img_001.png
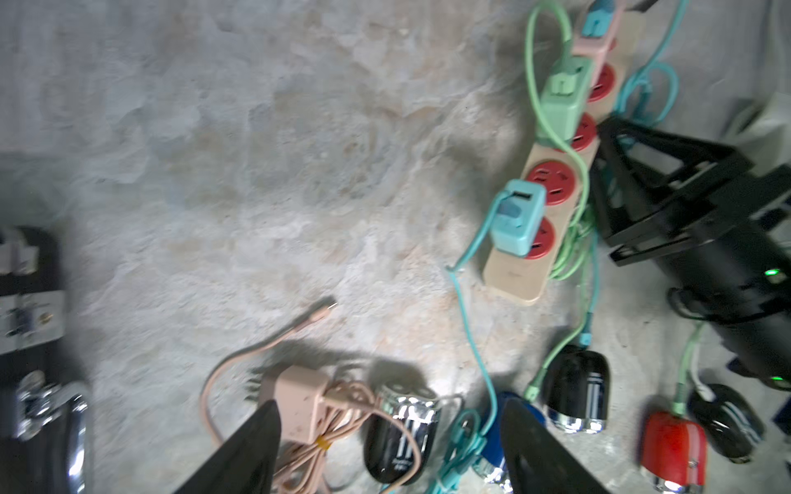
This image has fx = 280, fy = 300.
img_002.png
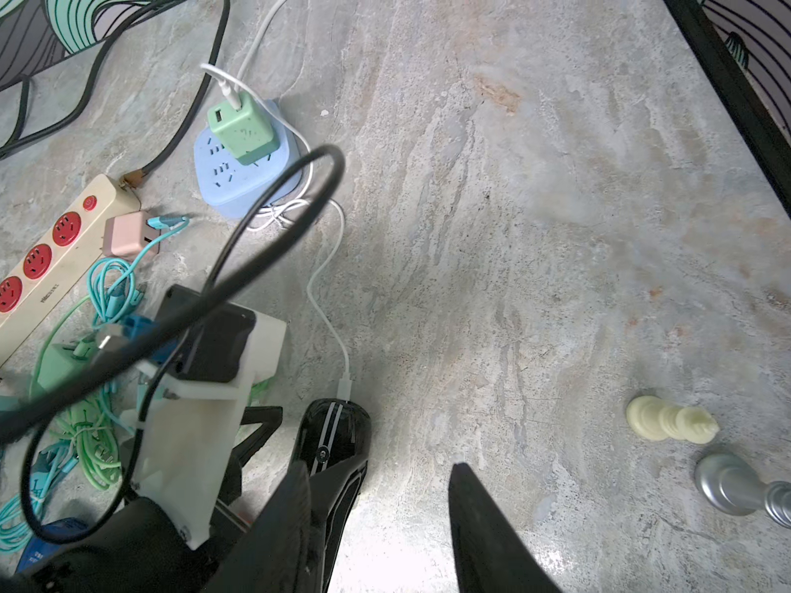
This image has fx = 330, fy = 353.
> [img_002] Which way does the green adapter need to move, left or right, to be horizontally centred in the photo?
right
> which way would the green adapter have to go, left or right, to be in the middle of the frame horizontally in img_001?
left
